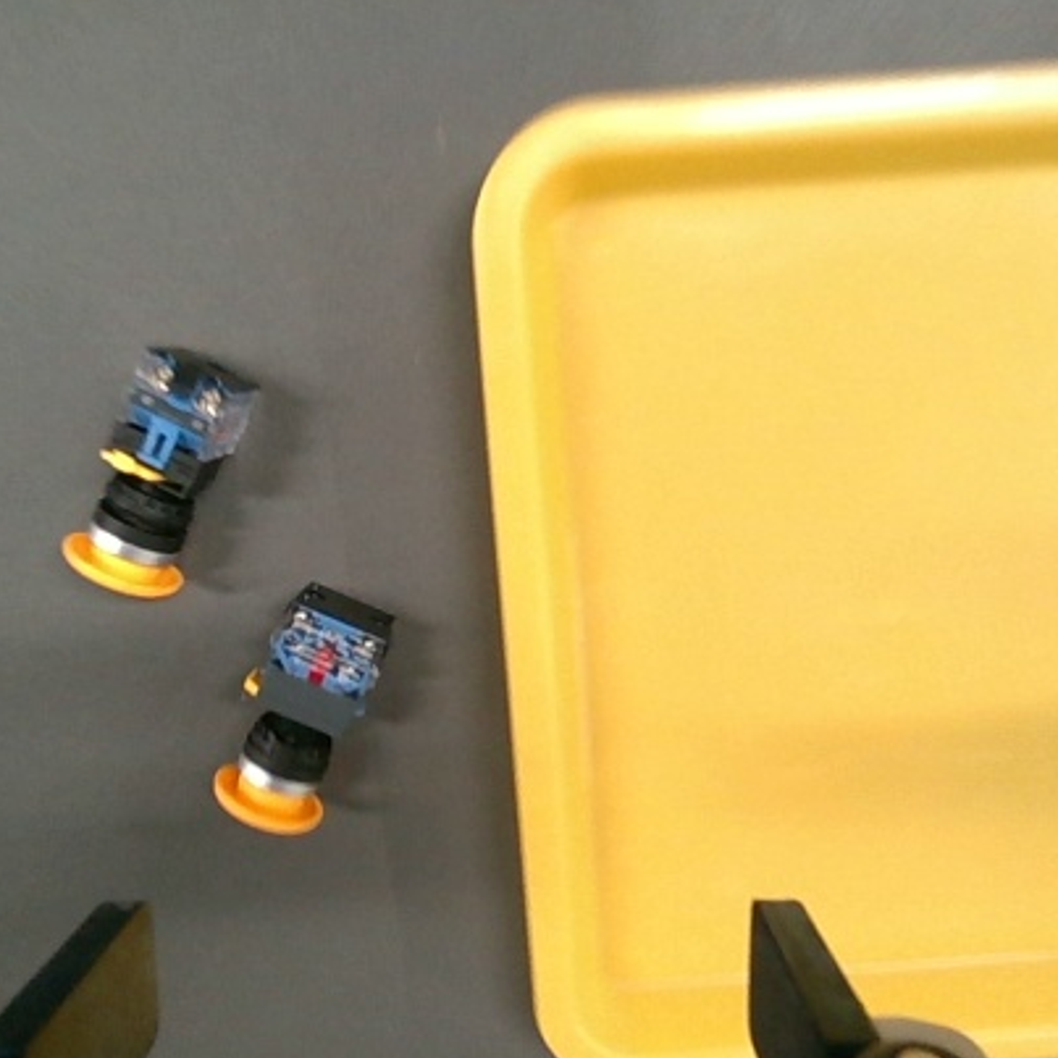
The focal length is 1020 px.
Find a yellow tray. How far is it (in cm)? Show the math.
Position in the image: (907, 397)
Endpoints: (895, 82), (965, 1027)
Span in the image = √((965 − 895)² + (1027 − 82)²) = 948 px
Physical span ≈ 32.4 cm
Depth = focal length × physical span ÷ span in the image = 1020 × 32.4 ÷ 948 = 34.9 cm
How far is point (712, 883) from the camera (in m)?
0.381
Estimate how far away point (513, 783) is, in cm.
37.4
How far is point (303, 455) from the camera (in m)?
0.346
